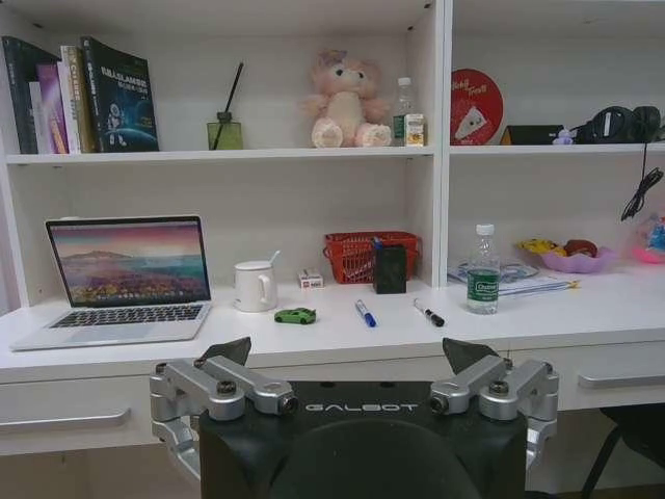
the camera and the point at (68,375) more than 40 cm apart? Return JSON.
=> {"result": true}
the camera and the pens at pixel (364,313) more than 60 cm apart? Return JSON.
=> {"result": true}
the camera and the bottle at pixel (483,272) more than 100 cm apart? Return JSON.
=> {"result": false}
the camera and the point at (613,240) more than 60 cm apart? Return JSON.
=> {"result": true}
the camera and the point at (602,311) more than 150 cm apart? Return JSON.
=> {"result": false}
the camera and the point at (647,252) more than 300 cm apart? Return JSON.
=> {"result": false}
